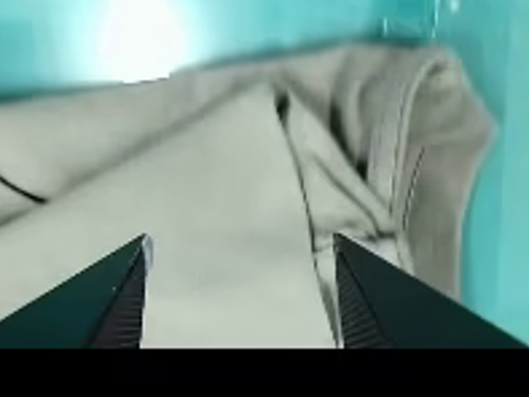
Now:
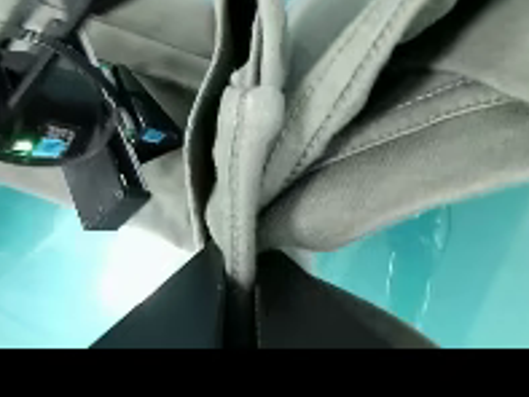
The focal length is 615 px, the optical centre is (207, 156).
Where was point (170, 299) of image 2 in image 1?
on the gripper
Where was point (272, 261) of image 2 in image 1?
on the gripper
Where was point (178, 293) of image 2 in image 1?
on the gripper
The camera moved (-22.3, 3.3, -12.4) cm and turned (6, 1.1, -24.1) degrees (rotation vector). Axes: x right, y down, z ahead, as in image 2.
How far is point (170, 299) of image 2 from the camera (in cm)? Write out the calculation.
Match in image 1: it moves with the camera, so can't triangulate
Depth by eye ≈ 12.2 cm
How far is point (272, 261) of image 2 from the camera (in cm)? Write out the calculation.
Match in image 1: it moves with the camera, so can't triangulate
Depth by eye ≈ 14.5 cm
